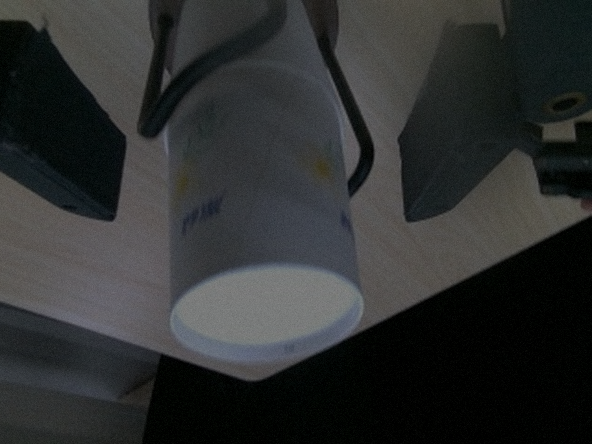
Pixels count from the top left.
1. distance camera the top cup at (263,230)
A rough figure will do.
10 centimeters, roughly.
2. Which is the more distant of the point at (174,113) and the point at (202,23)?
The point at (202,23), I'd say.
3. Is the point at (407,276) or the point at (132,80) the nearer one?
Looks like the point at (132,80).
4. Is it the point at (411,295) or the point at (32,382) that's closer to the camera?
Going with the point at (411,295).
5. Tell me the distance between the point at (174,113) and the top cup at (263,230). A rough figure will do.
Around 7 centimeters.
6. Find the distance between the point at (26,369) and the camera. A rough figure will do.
Estimated at 181 centimeters.
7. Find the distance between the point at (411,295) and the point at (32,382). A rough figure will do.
About 208 centimeters.
